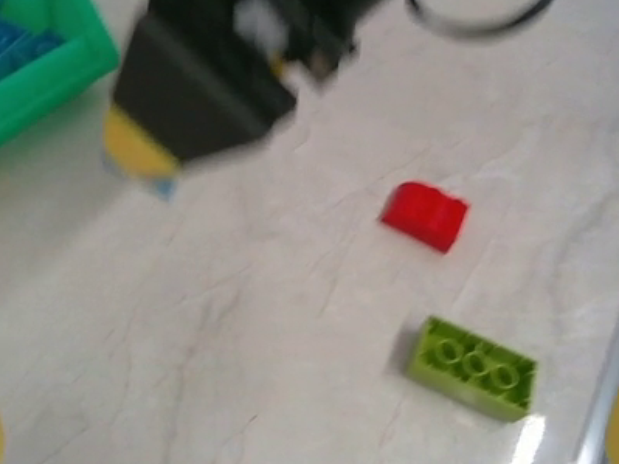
[request] I'm trying to tell which is farther from the camera, pixel (618, 261) or pixel (169, 151).
[reply] Pixel (618, 261).
[request] Tell me how far into the scene pixel (470, 115) sits, measured from the camera. (Unit: centimetres)
[reply] 46.7cm.
[request] How far does pixel (452, 230) lie from the point of view of this shot? (Unit: centimetres)
[reply] 38.1cm.
[request] Who's farther from the camera here, pixel (537, 314) or pixel (453, 59)?
[reply] Pixel (453, 59).
